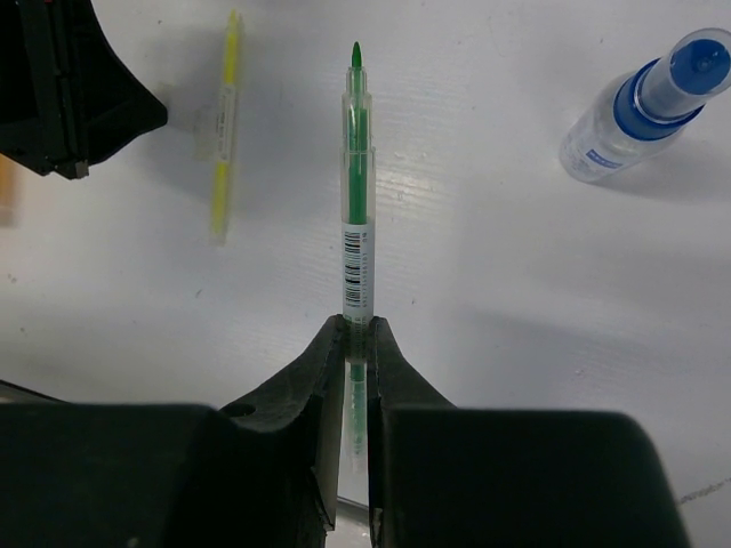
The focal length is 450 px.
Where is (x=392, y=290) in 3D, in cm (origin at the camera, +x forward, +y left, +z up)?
(26.9, -1.0, -1.2)

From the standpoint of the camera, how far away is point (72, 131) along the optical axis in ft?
0.680

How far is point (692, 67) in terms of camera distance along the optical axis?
0.114 meters

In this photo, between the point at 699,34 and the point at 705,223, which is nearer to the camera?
the point at 699,34

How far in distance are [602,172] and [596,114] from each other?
42mm

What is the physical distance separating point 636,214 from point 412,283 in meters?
0.125

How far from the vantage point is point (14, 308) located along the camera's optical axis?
341 millimetres

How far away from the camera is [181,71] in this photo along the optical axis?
290mm

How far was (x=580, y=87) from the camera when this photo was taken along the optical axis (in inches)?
9.25

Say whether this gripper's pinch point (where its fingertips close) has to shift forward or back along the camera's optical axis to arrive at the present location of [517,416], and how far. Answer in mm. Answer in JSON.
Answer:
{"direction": "back", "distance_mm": 115}

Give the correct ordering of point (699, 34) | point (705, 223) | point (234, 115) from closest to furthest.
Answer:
point (699, 34)
point (705, 223)
point (234, 115)

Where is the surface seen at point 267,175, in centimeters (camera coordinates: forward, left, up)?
(28.2, 6.8, 6.0)

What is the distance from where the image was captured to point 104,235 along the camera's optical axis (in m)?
0.315

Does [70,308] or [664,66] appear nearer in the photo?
[664,66]

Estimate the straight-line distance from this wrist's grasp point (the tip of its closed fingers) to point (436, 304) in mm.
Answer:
122

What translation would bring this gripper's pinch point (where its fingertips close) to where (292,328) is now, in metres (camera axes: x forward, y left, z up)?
(0.137, 0.047, -0.018)

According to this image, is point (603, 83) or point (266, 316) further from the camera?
point (266, 316)

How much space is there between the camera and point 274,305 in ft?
0.946

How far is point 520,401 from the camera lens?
25.7cm

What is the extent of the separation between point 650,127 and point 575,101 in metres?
0.108

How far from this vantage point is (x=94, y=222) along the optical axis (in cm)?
31.7

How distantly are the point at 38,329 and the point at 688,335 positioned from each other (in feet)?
1.423

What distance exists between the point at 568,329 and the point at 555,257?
0.133 ft

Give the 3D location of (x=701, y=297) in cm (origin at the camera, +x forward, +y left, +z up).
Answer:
(23.0, -16.9, -1.4)

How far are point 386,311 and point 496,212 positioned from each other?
8.6 cm

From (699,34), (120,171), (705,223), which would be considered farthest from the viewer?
(120,171)

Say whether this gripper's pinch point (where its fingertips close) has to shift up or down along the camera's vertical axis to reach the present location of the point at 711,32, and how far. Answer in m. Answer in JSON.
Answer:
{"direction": "up", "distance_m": 0.080}
